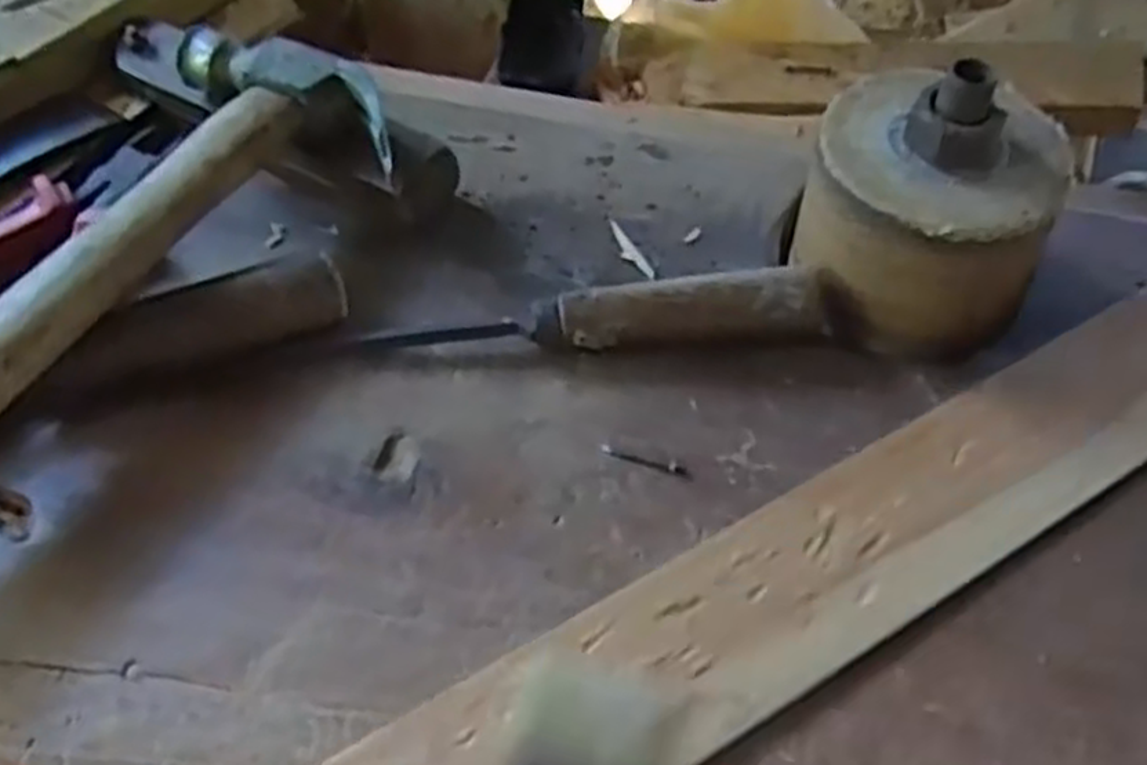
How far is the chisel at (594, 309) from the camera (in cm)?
42.7
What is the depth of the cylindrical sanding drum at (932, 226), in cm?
42.7
